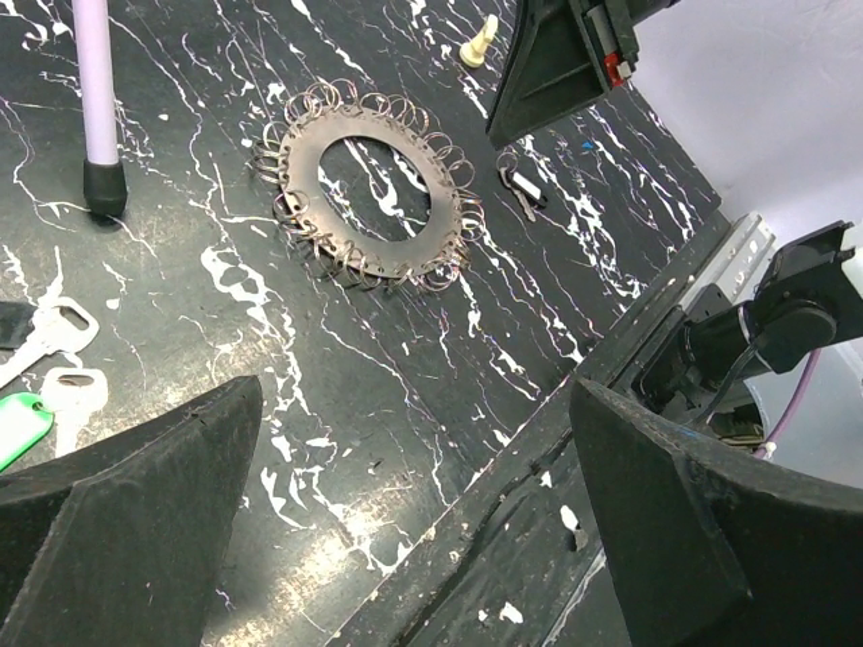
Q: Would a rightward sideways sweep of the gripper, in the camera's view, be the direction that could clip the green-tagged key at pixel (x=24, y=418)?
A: No
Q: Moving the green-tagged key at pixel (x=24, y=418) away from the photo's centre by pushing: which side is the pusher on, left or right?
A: Right
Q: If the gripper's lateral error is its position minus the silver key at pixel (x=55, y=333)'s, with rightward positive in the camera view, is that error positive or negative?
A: Positive
